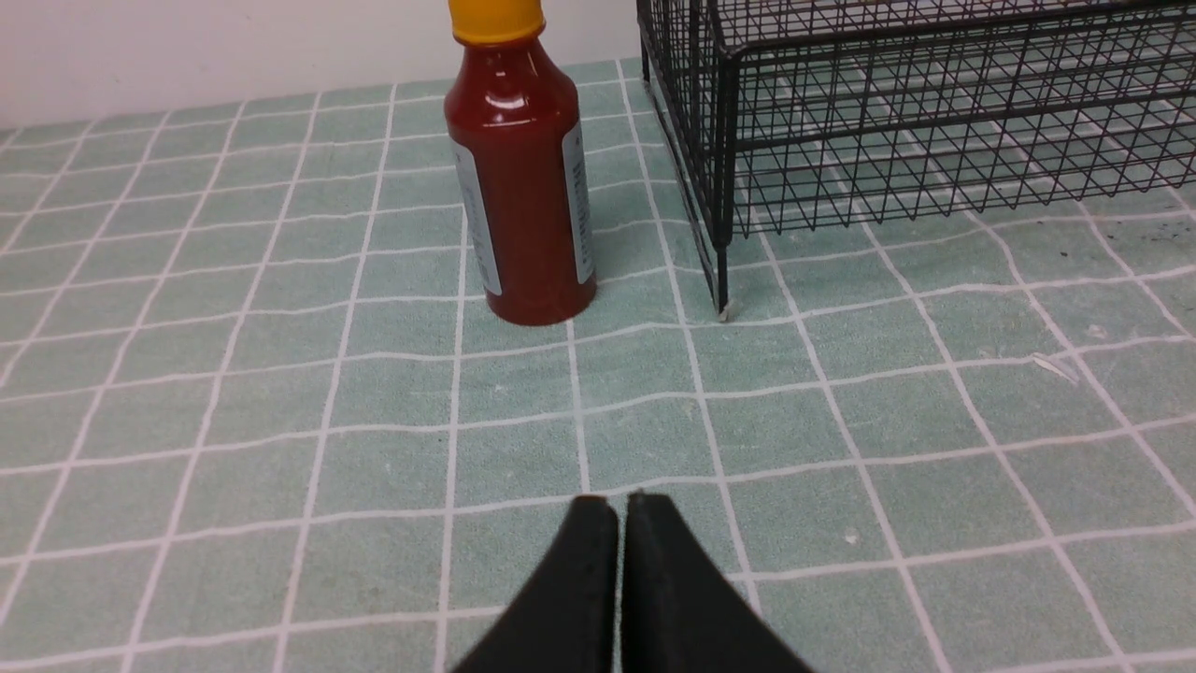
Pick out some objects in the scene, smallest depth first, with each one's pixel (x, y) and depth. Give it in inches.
- red sauce bottle: [513, 117]; 11.9 in
- black wire basket: [775, 115]; 18.9 in

